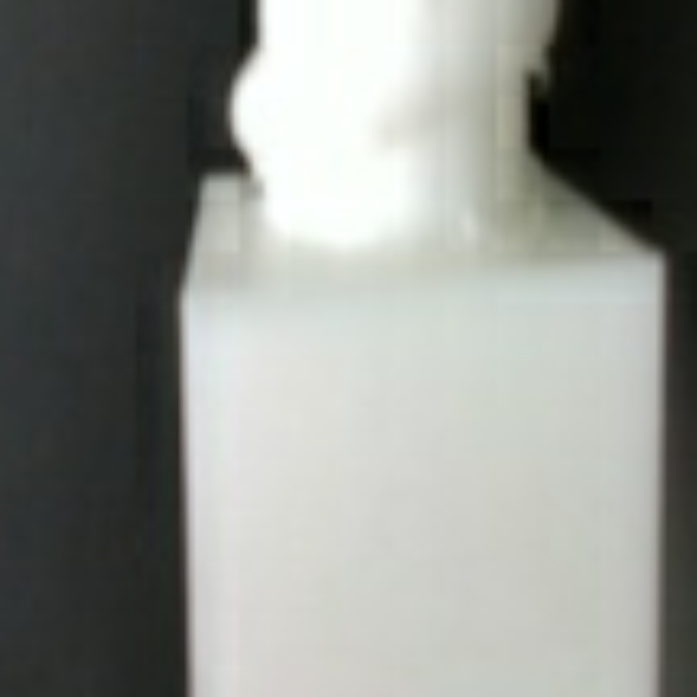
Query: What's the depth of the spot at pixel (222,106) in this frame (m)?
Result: 0.114
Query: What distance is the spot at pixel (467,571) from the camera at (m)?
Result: 0.070
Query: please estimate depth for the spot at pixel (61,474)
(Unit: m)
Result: 0.119
